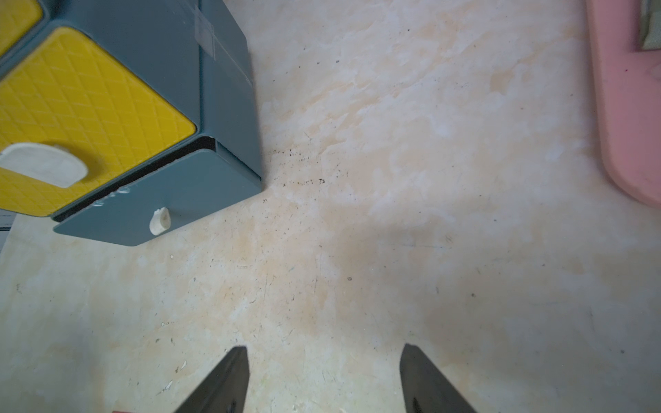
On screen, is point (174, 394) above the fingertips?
No.
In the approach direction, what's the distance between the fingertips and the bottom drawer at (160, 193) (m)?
Approximately 0.119 meters.
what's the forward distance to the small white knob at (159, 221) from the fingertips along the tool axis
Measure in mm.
Around 117 millimeters forward.
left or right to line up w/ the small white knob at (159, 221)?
Left, as far as I can tell.
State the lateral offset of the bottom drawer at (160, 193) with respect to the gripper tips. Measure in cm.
14.1 centimeters left, roughly.
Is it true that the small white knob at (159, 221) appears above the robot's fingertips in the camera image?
Yes.
